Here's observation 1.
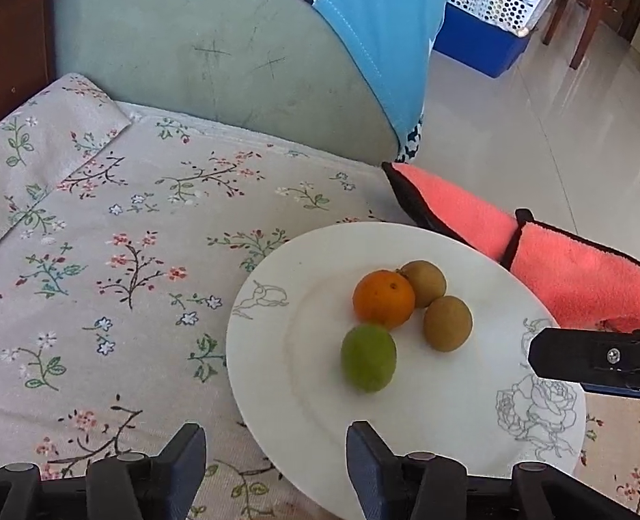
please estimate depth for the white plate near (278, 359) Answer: 0.248m
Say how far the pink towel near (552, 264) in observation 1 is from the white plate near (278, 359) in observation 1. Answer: 0.207m
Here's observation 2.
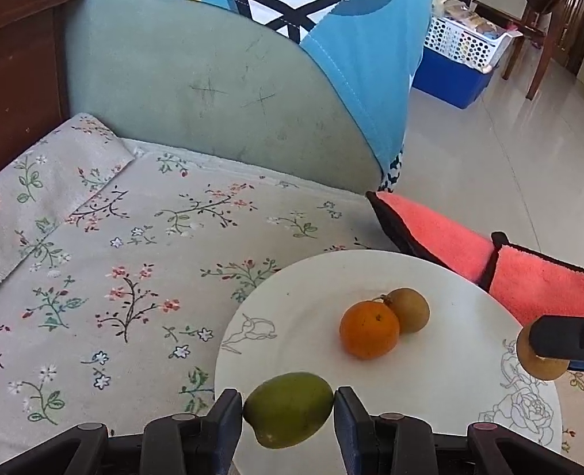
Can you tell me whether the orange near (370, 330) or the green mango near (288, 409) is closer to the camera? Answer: the green mango
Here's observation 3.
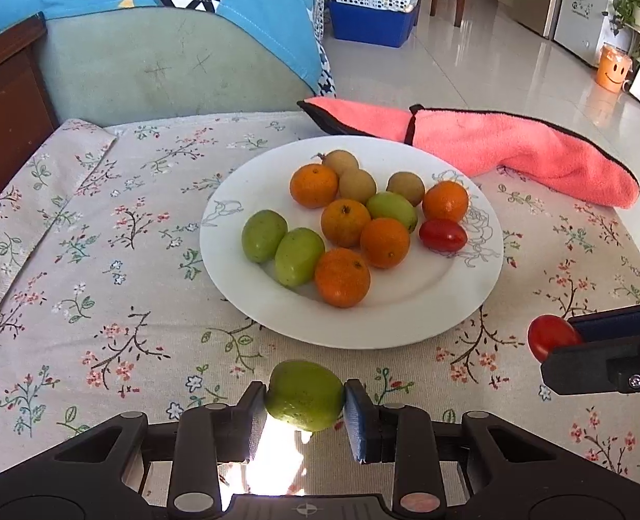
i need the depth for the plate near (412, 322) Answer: 0.202m
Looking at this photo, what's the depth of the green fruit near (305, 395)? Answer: 0.137m
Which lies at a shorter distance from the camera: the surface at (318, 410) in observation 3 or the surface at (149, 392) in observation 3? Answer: the surface at (318, 410) in observation 3
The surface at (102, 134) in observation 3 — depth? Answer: 0.360m
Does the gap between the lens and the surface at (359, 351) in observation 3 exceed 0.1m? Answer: yes
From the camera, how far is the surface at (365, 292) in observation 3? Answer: 0.210m
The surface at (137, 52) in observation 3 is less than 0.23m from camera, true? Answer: no
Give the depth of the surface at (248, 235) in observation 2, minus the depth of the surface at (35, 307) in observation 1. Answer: 0.073m
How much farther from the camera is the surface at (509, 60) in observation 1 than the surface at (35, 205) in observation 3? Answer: 1.374m
